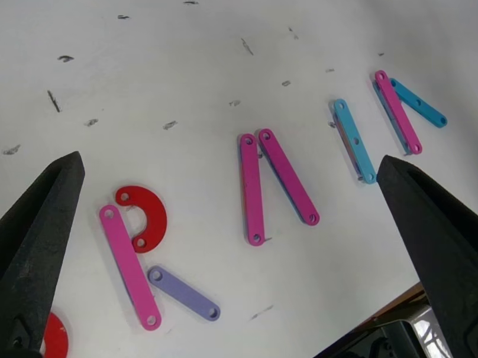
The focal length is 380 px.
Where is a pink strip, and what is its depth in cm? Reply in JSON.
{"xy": [135, 279], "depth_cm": 37.4}
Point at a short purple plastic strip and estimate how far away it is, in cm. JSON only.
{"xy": [164, 280], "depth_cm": 38.8}
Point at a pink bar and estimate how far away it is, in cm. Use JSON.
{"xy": [271, 147], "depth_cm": 45.7}
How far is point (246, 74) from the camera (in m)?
0.48
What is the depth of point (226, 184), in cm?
44.0
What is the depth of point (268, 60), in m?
0.49
